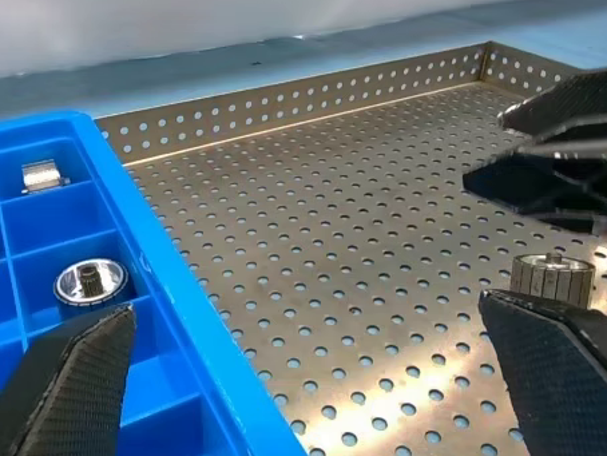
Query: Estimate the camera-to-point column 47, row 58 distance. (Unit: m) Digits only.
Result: 0.600
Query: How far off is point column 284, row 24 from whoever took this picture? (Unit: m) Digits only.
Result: 0.726
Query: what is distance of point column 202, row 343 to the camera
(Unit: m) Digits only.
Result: 0.179
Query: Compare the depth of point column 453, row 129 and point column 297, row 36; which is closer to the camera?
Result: point column 453, row 129
